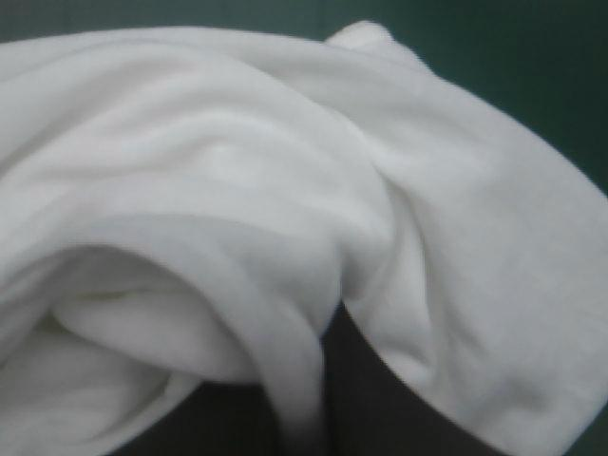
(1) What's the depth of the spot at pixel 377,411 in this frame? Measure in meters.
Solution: 0.069 m.
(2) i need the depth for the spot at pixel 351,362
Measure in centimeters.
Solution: Its depth is about 8.4 cm.
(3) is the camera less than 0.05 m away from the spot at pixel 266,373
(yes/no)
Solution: no
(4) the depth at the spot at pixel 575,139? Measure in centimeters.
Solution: Estimated at 15.7 cm.
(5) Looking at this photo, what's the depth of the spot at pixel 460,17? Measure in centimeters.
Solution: 14.9 cm.
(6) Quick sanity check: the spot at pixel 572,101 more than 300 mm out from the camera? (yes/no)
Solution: no
